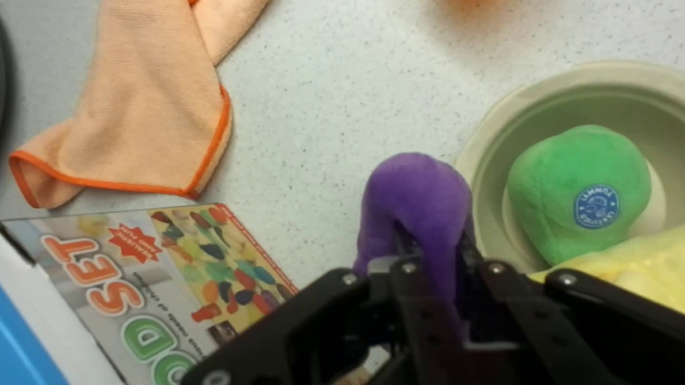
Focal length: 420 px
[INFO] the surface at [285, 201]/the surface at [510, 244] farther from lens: surface at [285, 201]
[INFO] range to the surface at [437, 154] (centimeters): 27.5
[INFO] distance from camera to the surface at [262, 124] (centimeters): 30.9
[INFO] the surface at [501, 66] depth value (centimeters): 26.3
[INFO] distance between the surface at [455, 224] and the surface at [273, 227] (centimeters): 18.2
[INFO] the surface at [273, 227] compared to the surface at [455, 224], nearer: surface at [455, 224]
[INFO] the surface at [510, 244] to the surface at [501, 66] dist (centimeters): 11.1
